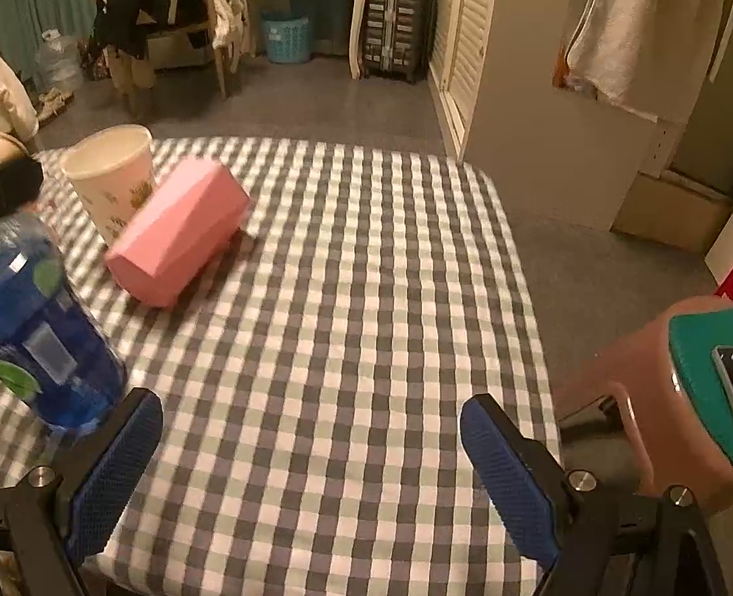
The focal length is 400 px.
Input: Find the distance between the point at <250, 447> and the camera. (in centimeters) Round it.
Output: 19 cm from the camera.
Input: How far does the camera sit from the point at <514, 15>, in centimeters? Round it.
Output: Close to 77 cm.
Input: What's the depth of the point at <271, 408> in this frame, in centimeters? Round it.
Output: 21 cm or so.
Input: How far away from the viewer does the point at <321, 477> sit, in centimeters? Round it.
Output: I'd estimate 19 cm.
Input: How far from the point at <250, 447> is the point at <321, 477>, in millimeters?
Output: Approximately 40 mm.
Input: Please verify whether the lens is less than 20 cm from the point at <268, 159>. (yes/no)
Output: no
